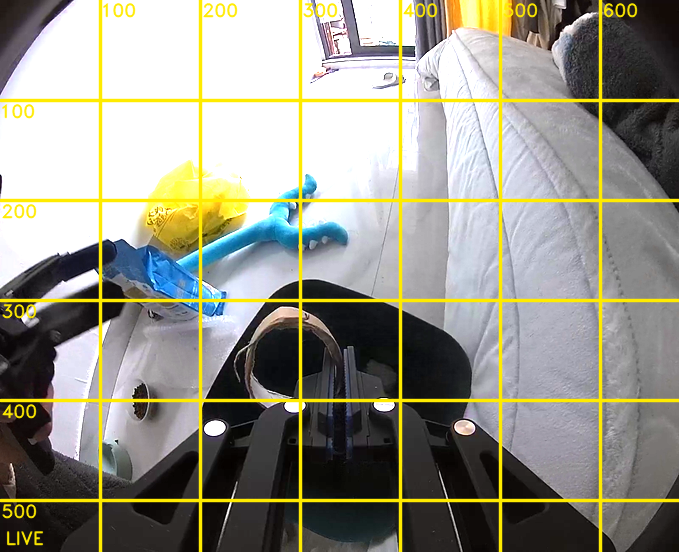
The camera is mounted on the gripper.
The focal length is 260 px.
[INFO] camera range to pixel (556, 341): 8.9 centimetres.
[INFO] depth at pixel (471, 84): 28.2 centimetres.
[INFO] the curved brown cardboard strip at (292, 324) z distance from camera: 11.0 centimetres.
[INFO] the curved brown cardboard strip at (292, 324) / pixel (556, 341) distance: 12.5 centimetres.
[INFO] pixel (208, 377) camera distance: 52.5 centimetres.
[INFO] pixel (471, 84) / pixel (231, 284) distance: 68.8 centimetres.
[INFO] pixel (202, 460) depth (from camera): 5.1 centimetres.
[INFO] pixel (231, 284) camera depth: 64.2 centimetres.
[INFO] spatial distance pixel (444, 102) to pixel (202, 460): 77.4 centimetres.
